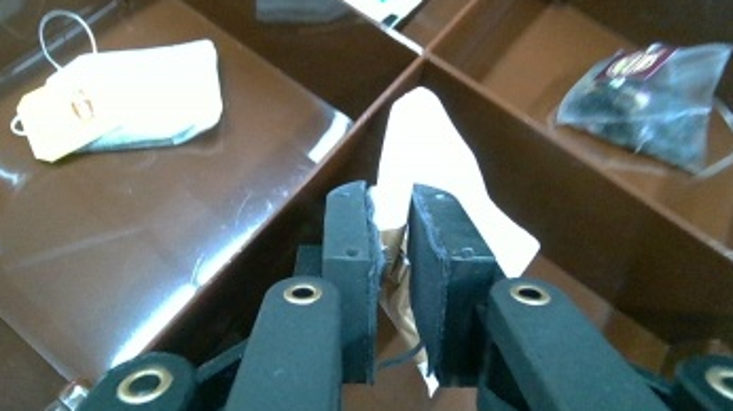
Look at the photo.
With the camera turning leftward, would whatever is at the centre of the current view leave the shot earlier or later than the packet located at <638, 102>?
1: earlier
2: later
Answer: 2
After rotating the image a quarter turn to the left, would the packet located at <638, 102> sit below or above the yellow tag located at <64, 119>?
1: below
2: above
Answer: 2
